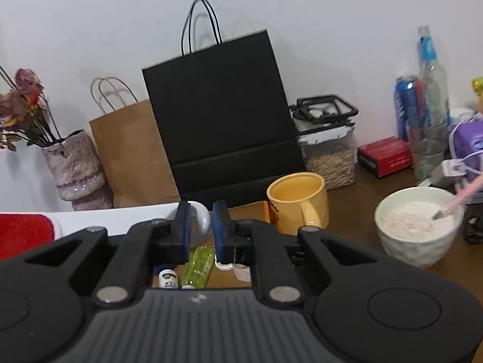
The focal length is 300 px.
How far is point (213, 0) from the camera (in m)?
0.583
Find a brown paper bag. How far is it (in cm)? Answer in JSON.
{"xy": [128, 139], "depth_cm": 65.7}
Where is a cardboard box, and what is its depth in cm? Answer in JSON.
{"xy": [388, 155], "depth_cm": 49.0}
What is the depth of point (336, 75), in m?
0.570
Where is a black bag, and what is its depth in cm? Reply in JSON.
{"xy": [224, 121], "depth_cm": 54.0}
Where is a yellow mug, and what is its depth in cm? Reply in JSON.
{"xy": [309, 202], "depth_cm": 40.1}
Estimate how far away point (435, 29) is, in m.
0.470
